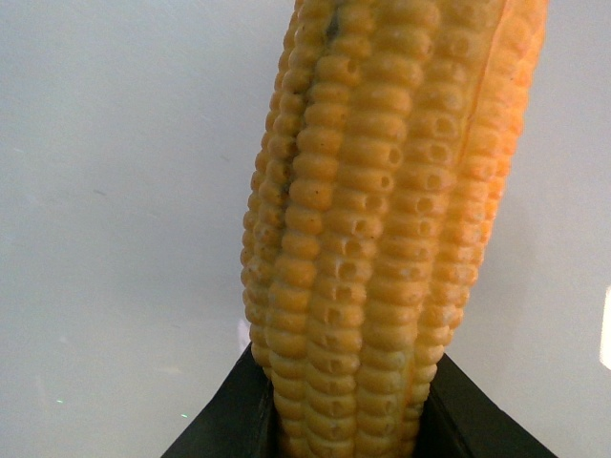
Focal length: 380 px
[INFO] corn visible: yes
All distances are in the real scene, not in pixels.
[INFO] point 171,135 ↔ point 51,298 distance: 9.1 cm
